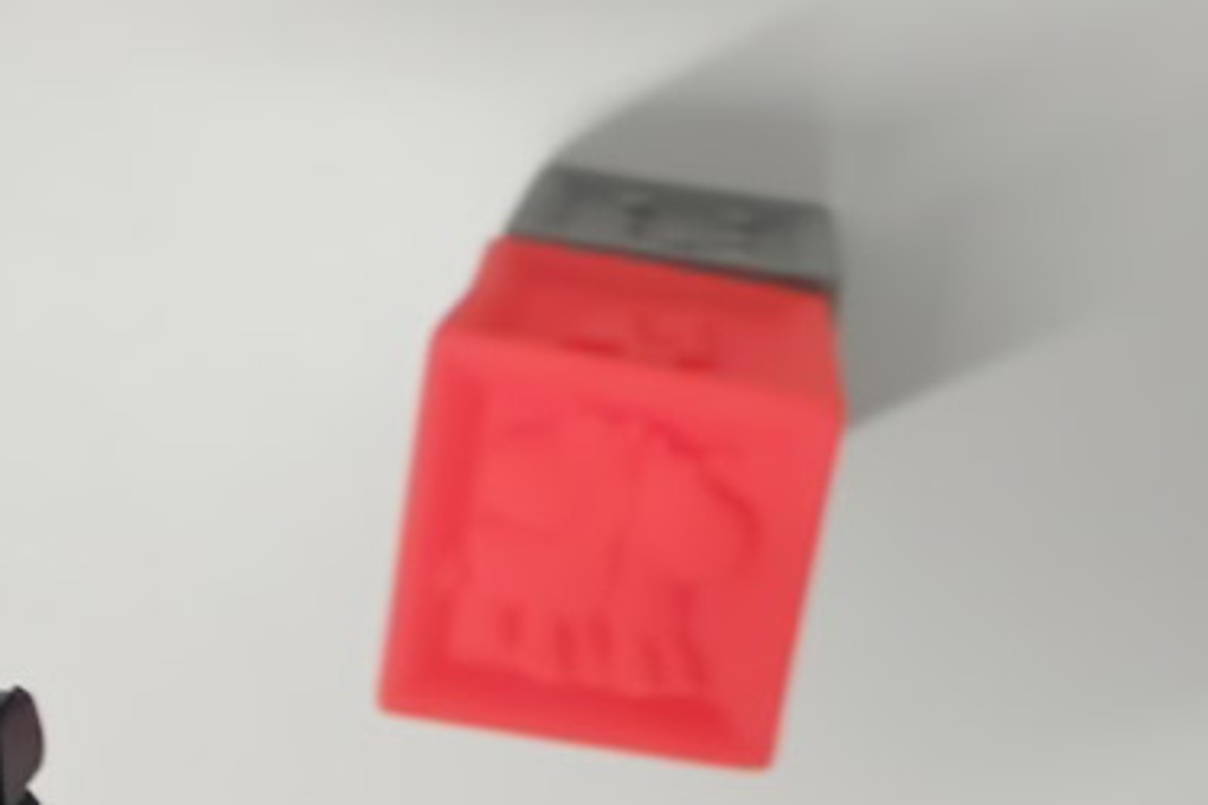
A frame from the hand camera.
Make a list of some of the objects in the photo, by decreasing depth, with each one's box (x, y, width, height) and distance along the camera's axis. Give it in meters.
1. gray block: [509, 164, 332, 132]; 0.287 m
2. red block: [380, 238, 464, 528]; 0.211 m

